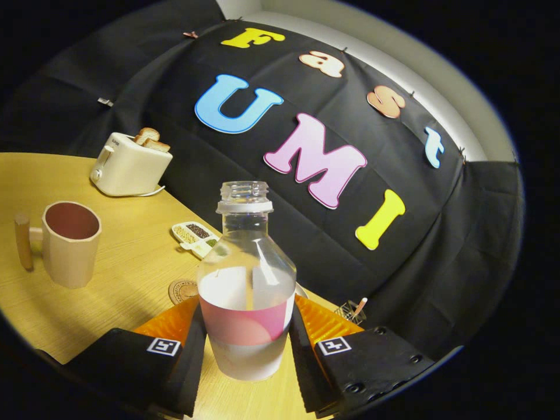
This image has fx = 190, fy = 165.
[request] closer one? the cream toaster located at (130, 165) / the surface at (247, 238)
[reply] Going with the surface at (247, 238).
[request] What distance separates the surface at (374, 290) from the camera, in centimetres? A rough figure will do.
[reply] 77 centimetres from the camera.
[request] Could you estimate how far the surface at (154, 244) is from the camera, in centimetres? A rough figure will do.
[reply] Its depth is about 33 centimetres.
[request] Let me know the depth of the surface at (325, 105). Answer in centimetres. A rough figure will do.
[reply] Around 67 centimetres.
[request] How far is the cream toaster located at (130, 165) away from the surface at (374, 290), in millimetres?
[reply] Looks like 1089 millimetres.
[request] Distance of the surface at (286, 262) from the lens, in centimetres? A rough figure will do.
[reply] Approximately 11 centimetres.
